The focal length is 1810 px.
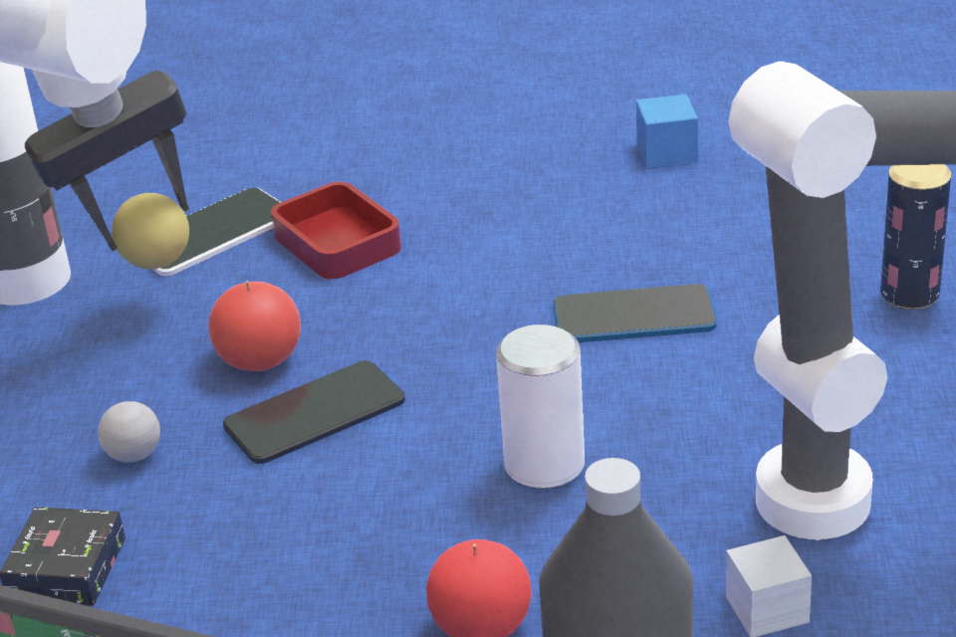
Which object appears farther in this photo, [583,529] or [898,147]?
[898,147]

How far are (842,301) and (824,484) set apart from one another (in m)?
0.167

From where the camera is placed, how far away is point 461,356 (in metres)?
1.620

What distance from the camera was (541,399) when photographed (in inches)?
55.33

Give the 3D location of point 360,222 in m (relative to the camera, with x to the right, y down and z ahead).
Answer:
(-0.118, -0.097, 1.816)

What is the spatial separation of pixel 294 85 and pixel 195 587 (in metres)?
0.837

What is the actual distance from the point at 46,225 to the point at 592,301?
523 millimetres

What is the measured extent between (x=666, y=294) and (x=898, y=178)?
237 millimetres

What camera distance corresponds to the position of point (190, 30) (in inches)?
87.45

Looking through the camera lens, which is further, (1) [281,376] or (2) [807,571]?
(1) [281,376]

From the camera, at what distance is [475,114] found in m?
1.993

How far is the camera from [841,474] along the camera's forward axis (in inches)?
54.39

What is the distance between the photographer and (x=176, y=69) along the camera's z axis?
7.006ft

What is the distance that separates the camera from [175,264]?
5.789 feet

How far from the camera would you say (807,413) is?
4.339 feet

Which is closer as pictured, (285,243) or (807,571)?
(807,571)

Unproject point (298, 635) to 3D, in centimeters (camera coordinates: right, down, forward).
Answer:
(-13.4, 23.6, 134.3)
